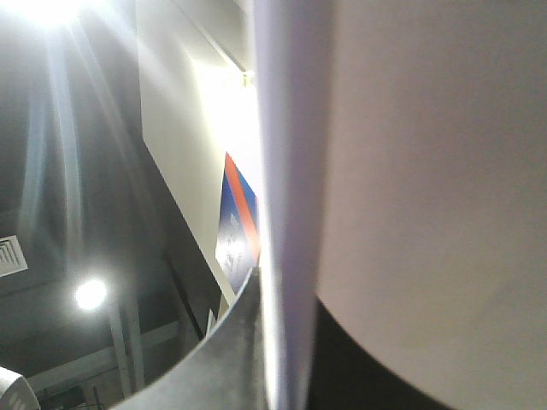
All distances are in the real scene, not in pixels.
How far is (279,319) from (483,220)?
9.09 inches

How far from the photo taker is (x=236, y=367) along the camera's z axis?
71 millimetres

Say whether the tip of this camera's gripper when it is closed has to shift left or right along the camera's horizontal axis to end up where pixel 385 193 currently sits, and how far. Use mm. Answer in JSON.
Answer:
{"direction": "right", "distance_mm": 85}

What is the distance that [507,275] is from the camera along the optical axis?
299 millimetres

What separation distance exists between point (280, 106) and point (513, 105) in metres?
0.25

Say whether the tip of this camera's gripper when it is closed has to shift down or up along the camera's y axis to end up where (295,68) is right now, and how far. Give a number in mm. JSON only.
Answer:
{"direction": "up", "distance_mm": 51}

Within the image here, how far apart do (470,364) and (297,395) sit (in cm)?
32.1

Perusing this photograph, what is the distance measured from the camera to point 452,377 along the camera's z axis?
34.6 cm

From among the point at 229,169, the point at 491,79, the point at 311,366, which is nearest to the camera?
the point at 311,366

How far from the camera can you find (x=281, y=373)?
99 millimetres

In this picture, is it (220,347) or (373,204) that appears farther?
(373,204)

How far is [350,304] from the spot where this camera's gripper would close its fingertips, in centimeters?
24.4

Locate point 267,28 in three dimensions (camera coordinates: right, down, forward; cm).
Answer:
(-0.1, -2.4, 6.3)

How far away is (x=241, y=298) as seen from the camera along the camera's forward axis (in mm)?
96

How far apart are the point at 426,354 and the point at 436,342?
1.4 centimetres

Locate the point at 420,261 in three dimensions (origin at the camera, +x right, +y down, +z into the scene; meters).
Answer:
(0.112, 0.054, 0.325)

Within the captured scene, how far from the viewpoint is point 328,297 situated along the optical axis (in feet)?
1.12

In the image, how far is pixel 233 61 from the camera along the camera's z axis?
63.38 inches

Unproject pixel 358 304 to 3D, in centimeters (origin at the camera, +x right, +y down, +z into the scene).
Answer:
(6.9, 9.2, 34.4)

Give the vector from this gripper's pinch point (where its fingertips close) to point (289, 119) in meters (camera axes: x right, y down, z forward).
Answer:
(0.005, -0.053, 0.016)

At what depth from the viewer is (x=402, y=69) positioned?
295 millimetres

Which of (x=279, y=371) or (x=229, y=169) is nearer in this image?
(x=279, y=371)

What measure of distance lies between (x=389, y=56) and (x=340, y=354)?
0.25 meters

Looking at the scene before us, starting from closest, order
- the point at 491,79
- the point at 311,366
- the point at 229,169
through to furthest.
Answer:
the point at 311,366 < the point at 491,79 < the point at 229,169

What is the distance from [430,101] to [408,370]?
0.707 feet

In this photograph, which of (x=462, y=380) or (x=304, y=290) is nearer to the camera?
(x=304, y=290)

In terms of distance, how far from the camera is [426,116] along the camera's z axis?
303 mm
